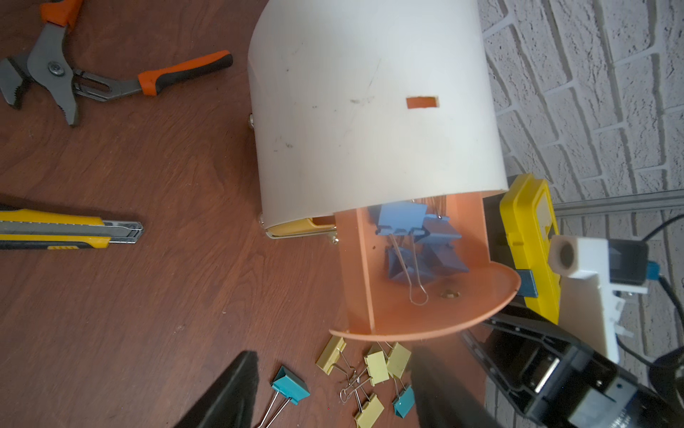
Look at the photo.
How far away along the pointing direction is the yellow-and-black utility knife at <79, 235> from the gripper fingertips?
4.9 in

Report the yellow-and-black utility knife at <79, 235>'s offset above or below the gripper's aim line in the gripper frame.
down by 0.8 in

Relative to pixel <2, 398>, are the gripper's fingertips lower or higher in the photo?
higher

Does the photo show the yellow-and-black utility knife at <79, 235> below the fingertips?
no

